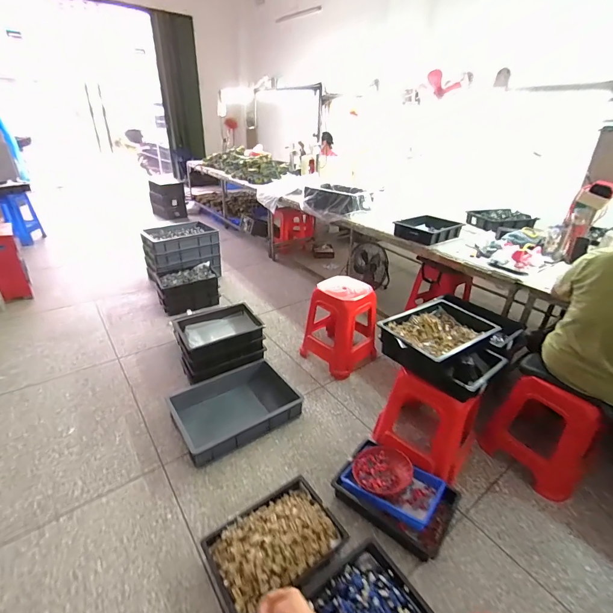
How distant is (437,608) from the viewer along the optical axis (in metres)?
1.106

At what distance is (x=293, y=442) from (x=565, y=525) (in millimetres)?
1118

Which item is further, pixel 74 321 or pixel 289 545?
pixel 74 321

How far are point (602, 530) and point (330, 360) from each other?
132.2 centimetres

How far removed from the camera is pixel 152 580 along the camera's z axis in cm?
111.5

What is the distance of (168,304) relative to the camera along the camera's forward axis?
2403 millimetres

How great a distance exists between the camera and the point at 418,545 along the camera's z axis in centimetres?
122.4

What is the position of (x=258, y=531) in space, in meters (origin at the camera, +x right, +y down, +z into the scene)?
(-0.163, 0.756, 1.146)

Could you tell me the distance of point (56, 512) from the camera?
128.3cm

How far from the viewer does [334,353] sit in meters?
1.977

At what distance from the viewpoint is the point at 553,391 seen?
1.325 meters

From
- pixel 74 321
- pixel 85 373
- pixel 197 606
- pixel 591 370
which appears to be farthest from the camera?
pixel 74 321

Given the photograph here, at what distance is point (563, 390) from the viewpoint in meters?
1.313

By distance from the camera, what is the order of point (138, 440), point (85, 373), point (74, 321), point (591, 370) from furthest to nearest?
1. point (74, 321)
2. point (85, 373)
3. point (138, 440)
4. point (591, 370)

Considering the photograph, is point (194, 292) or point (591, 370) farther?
point (194, 292)

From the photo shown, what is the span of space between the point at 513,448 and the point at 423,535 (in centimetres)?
60.4

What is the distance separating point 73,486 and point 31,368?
888 mm

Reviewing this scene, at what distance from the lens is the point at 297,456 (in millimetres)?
1532

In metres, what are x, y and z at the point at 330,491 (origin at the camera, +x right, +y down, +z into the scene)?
(0.096, 0.749, 1.379)

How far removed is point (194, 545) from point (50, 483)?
65.9 centimetres

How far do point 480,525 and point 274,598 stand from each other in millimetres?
1176

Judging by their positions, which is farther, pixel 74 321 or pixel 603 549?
pixel 74 321

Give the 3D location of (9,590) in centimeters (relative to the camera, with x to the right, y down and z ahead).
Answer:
(-93.5, 89.4, 107.3)
